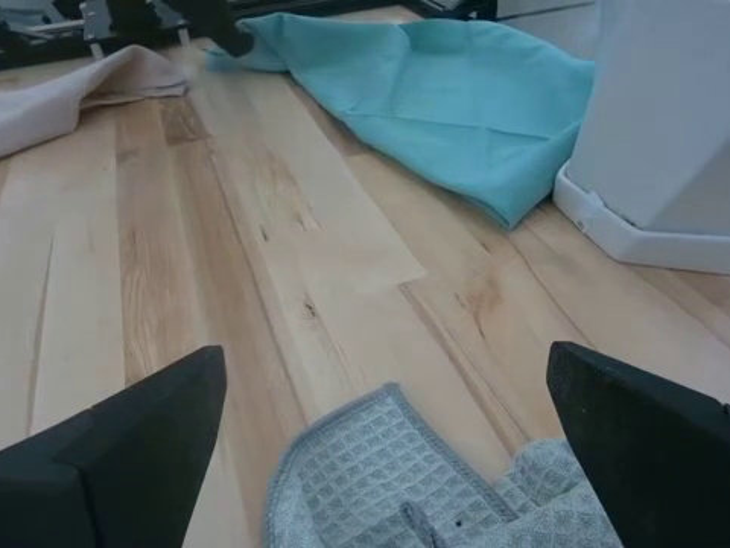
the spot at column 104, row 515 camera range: 6.0 cm
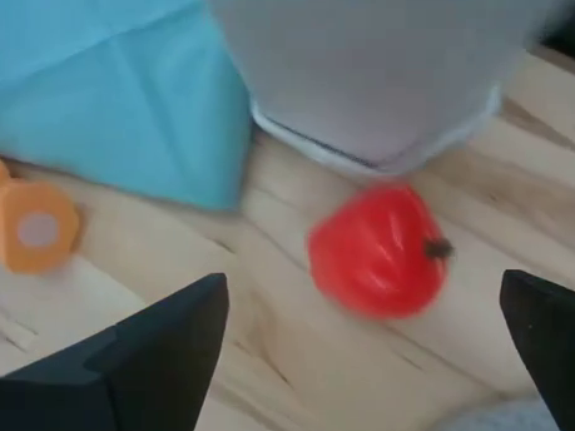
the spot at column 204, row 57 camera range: 21.1 cm
